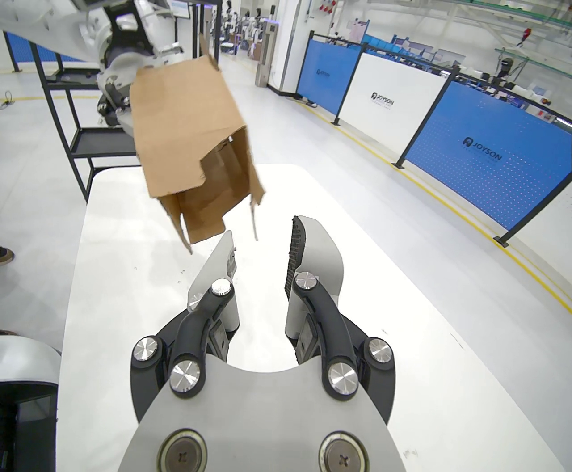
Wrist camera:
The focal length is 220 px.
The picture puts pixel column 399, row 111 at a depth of 2716 mm.
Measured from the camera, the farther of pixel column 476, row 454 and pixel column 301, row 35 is pixel column 301, row 35.
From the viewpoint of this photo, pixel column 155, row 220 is 439 mm away.
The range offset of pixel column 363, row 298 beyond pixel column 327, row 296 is 314 mm.
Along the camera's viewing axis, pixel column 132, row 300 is 323 mm out.
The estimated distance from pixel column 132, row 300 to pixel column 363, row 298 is 386 mm.
